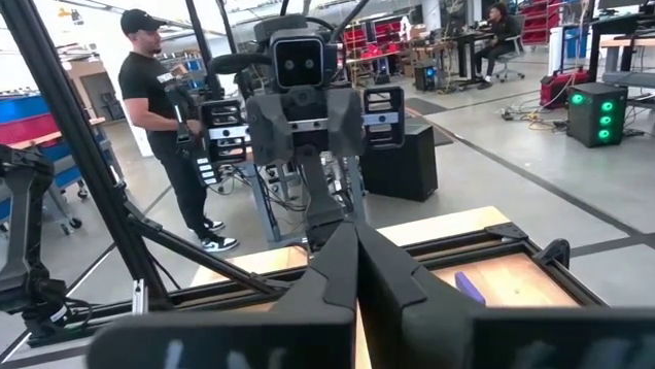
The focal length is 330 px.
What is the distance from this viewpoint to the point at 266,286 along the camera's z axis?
651mm

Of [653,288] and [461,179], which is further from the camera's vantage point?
[461,179]

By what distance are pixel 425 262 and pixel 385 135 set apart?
1.269 feet

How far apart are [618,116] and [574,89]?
46.9 centimetres

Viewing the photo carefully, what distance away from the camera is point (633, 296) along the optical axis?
1.502m

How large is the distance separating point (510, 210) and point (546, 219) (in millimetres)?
223

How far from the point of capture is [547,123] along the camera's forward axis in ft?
12.124

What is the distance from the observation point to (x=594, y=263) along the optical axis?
1.727m

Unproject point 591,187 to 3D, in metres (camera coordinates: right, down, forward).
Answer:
(1.918, 0.019, 2.402)

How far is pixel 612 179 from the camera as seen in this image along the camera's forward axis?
2439 mm

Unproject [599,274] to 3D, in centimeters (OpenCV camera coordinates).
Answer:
(135.5, 44.8, 164.9)

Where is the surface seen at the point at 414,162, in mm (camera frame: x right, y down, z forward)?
(650, -166, 2492)

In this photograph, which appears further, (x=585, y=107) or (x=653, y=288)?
(x=585, y=107)

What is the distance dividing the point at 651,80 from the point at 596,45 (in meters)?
0.744

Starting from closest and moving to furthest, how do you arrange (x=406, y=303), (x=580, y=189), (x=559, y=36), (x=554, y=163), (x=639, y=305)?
(x=406, y=303) < (x=639, y=305) < (x=580, y=189) < (x=554, y=163) < (x=559, y=36)

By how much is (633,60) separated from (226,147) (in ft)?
14.217

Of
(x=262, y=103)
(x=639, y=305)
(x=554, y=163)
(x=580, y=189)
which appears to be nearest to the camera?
(x=262, y=103)

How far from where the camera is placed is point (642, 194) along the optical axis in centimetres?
220.4

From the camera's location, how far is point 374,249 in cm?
8.4

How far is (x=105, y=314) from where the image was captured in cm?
69.7

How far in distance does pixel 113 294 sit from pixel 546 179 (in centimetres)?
329.6

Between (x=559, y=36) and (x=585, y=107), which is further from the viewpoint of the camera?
(x=559, y=36)

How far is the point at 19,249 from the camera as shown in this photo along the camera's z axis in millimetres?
630
